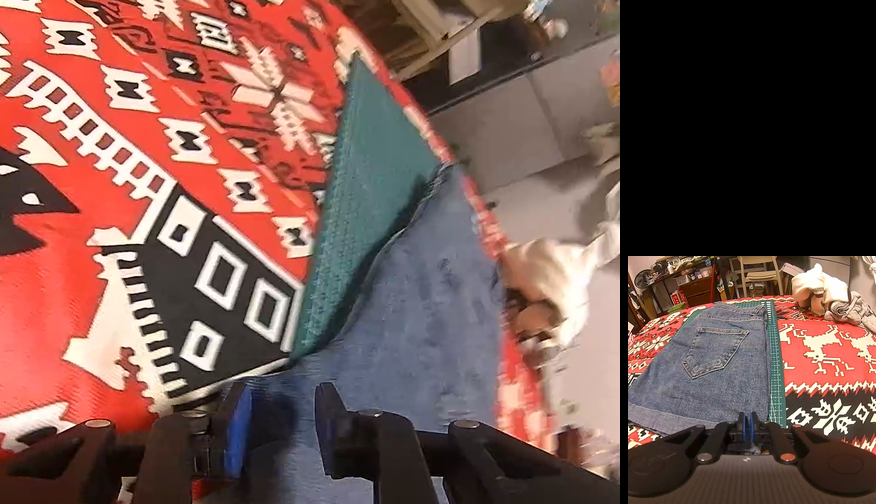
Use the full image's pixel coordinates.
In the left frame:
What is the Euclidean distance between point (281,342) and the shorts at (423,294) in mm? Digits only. 134
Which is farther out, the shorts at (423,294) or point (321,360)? shorts at (423,294)
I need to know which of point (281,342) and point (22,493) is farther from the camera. point (281,342)
